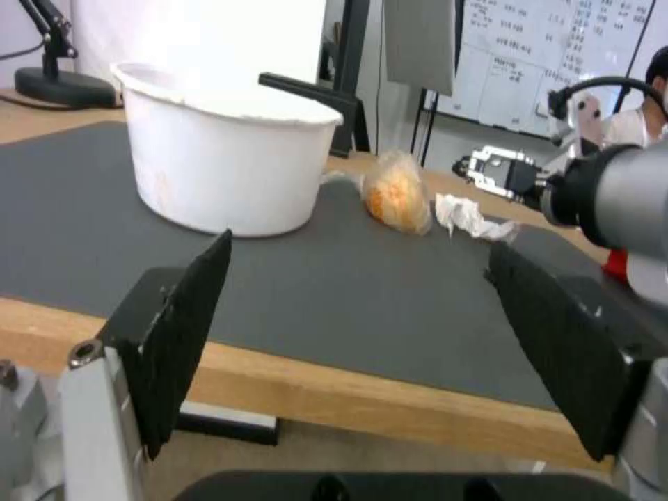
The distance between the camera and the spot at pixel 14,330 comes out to 17 centimetres.
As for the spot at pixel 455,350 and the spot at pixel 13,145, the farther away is the spot at pixel 13,145.
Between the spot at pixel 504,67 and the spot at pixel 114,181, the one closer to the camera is the spot at pixel 114,181.
